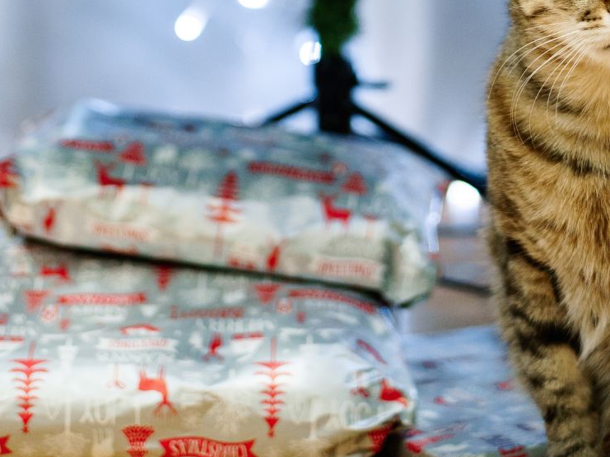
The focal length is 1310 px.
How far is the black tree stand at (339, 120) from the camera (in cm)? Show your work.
Endpoints: (264, 120), (486, 191)
Real span: about 32.3 cm
Span in the image = sqrt((486 - 264)^2 + (191 - 120)^2) = 233 px
Depth = focal length * real span / span in the image = 1310 * 32.3 / 233 = 181.6 cm
